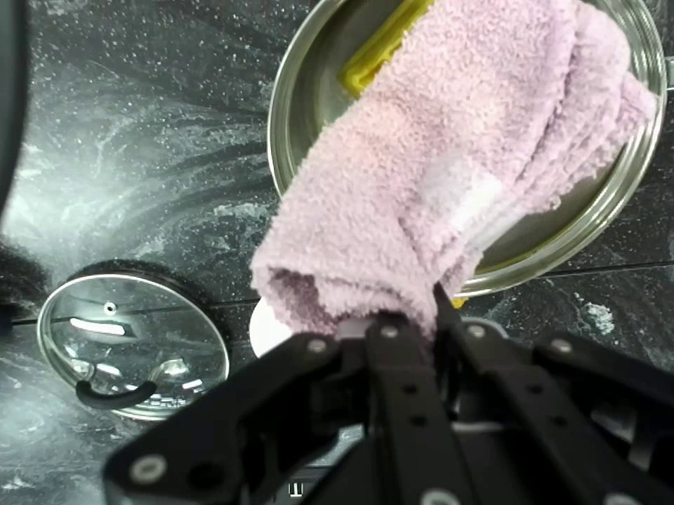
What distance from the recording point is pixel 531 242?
28.0 centimetres

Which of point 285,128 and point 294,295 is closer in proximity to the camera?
point 294,295

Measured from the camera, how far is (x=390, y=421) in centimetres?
8.9

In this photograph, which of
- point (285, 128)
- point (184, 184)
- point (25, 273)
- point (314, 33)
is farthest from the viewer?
point (25, 273)

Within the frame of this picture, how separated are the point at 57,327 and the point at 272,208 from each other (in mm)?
233

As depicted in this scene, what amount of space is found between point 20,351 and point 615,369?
50.1cm

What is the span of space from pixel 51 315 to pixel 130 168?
170 millimetres

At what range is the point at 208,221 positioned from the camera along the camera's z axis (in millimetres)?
384

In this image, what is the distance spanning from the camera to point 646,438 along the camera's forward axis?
108mm

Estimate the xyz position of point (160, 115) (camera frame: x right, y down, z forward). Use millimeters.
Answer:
(-120, -93, 343)

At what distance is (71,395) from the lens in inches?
19.38

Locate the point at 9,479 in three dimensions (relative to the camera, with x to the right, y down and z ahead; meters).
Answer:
(-0.376, 0.261, 0.570)

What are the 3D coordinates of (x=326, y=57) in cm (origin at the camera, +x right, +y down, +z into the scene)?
(-0.7, -12.0, 31.7)

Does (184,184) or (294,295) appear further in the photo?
(184,184)

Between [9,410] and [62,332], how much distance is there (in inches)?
5.43

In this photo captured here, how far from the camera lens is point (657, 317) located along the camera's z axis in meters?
0.418

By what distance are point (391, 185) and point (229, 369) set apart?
1.153ft

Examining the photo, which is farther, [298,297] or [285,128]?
[285,128]

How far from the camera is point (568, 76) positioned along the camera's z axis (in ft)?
0.506

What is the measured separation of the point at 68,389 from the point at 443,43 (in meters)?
0.483

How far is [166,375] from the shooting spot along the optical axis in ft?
1.547

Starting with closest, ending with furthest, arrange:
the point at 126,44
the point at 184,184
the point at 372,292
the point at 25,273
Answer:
the point at 372,292
the point at 126,44
the point at 184,184
the point at 25,273

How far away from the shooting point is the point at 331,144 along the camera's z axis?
0.159m
